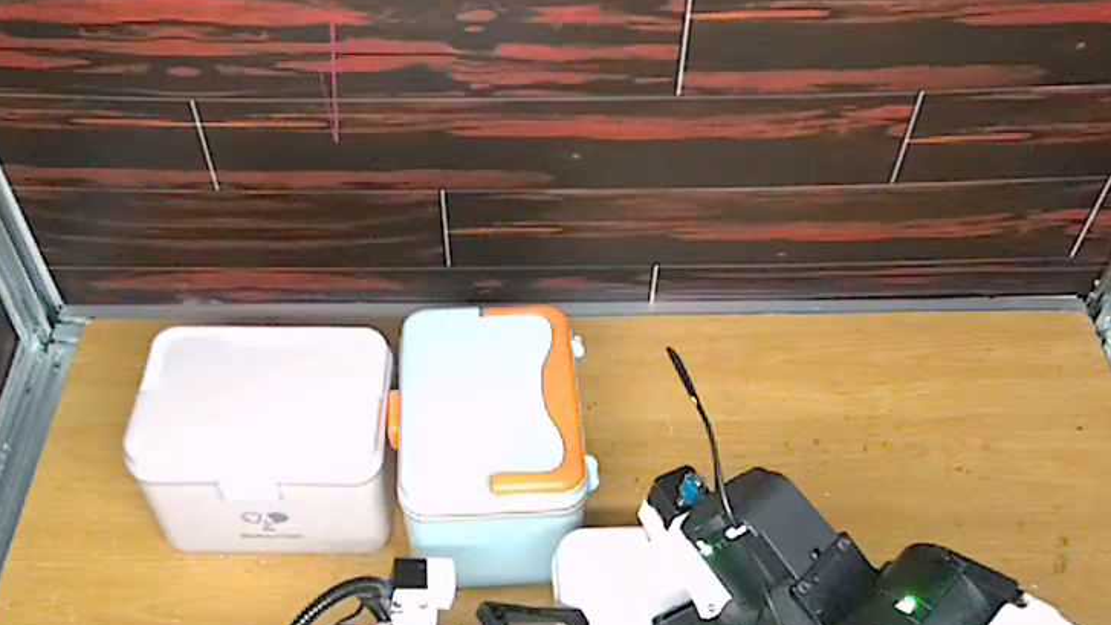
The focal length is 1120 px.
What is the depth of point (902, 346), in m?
1.194
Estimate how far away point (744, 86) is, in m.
1.029
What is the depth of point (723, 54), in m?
0.993
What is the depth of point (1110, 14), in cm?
97.1
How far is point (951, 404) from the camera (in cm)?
114.2
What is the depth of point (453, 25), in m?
0.973
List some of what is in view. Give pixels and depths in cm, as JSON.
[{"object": "pink medicine chest box", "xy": [242, 440], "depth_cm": 93.1}]
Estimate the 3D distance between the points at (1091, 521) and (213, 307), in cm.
93.9
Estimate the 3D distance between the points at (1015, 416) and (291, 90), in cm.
78.0
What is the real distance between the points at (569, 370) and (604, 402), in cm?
18.1
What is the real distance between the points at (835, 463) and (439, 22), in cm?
55.8
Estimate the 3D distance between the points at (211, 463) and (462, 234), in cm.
38.7
